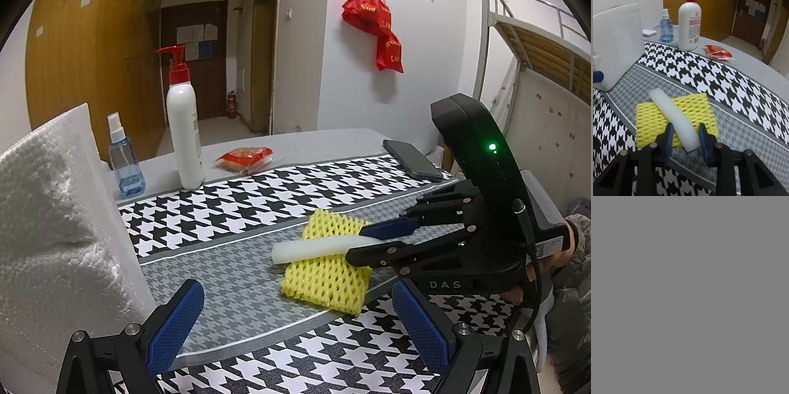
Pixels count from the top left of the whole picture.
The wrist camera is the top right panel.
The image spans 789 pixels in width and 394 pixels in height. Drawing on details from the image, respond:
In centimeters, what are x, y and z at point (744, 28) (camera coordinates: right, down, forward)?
(184.3, -233.3, 244.8)

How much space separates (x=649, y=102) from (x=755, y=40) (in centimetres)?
383.1

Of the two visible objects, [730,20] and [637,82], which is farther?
[730,20]

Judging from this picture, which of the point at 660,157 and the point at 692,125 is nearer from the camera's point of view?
the point at 660,157

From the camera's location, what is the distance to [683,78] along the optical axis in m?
0.199

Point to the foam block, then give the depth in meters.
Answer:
(607, 43), 0.121 meters

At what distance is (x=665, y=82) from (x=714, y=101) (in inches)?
3.86

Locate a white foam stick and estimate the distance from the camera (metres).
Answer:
(674, 118), 0.122 metres

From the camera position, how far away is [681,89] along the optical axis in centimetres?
18.2

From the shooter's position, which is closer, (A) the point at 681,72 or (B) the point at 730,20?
(A) the point at 681,72

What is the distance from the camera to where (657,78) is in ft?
0.645

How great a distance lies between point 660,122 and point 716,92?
0.111 metres

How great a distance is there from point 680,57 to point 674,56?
0.062 ft

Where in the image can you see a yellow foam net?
(651, 119)

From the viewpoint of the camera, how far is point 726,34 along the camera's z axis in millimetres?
2458

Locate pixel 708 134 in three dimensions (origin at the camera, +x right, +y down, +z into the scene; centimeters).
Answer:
(1.8, 3.7, 9.7)

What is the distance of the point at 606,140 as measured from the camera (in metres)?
0.109

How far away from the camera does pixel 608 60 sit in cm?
13.8

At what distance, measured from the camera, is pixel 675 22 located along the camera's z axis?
1.201 m

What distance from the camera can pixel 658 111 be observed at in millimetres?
139
